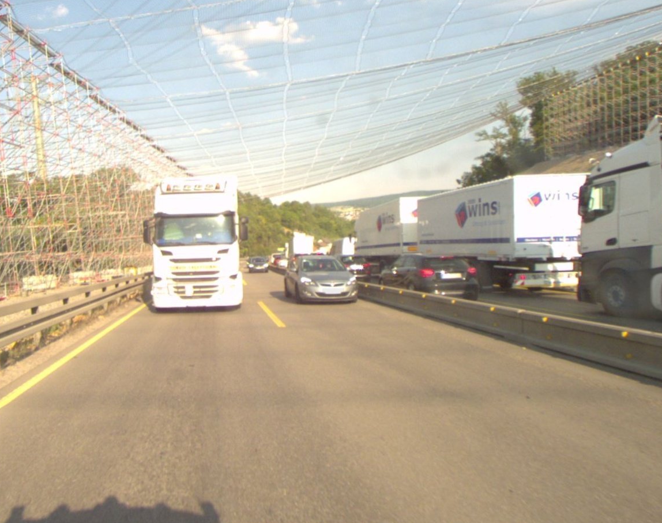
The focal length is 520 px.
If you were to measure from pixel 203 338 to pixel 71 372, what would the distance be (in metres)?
3.39

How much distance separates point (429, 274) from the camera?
1505cm

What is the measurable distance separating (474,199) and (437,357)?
456 inches

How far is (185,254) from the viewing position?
13.4 metres

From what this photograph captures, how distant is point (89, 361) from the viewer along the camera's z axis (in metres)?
7.93

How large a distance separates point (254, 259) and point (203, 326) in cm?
3721

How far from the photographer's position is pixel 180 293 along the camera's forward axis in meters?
13.4

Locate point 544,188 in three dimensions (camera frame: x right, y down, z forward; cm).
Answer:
(585, -210, 1713)

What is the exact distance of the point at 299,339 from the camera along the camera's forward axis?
33.5 feet

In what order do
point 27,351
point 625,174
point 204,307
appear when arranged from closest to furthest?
1. point 27,351
2. point 625,174
3. point 204,307

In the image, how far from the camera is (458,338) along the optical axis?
10.6 m

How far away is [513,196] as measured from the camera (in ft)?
55.8

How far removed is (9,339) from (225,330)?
5230 mm

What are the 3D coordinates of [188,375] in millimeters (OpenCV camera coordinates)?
(-2027, 1605, 7118)

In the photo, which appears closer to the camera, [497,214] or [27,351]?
[27,351]

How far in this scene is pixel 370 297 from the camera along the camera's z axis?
17.2 m

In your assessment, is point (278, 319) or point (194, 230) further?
point (194, 230)

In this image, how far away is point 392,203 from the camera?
88.8ft

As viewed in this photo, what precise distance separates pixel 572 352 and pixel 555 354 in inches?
9.8

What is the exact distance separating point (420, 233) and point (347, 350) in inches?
603

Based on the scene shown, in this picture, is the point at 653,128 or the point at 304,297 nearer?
the point at 653,128

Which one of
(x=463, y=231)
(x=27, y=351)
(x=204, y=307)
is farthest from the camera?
(x=463, y=231)

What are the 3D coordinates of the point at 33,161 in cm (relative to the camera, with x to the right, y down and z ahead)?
(-1839, -624, 2927)
